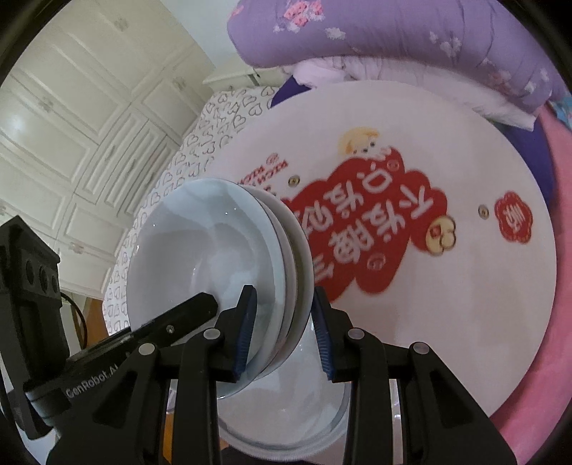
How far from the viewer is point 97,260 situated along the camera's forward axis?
51.72 inches

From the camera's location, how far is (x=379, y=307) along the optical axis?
19.7 centimetres

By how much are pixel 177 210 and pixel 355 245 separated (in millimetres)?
181

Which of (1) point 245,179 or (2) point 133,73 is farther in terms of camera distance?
(2) point 133,73

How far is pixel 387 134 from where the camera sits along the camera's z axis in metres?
0.264

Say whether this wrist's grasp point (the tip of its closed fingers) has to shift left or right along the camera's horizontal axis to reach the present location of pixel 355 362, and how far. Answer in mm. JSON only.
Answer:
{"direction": "right", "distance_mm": 25}

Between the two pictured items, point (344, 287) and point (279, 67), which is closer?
point (344, 287)

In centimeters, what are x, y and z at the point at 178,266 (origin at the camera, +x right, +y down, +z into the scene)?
(-7.9, 2.4, 15.6)

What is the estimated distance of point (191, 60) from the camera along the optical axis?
4.204ft

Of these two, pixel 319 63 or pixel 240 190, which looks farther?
pixel 319 63

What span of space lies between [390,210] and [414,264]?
68 millimetres

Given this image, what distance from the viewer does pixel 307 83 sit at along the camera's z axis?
553mm

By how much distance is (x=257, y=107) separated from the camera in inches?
41.50

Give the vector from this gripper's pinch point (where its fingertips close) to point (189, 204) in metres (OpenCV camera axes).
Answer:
(-0.062, -0.057, 0.009)

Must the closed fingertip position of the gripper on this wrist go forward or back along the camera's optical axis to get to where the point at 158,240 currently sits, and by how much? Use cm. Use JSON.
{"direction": "forward", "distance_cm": 2.1}

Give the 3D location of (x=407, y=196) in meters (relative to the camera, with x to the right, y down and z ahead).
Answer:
(0.149, -0.045, 0.225)

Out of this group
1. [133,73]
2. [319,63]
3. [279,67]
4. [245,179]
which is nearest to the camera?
[245,179]

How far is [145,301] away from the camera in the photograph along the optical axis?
142mm

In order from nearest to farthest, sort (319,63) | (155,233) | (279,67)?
1. (155,233)
2. (319,63)
3. (279,67)

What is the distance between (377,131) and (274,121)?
0.187 m

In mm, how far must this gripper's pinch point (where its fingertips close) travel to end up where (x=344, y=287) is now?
114

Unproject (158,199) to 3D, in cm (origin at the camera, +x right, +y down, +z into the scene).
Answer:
(-74.5, -22.0, 118.7)

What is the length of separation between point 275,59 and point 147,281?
0.692 m

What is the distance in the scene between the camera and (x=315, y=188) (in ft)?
0.913

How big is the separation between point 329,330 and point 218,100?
1.560m

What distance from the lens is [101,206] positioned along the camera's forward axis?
1.236 meters

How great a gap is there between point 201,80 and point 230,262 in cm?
198.3
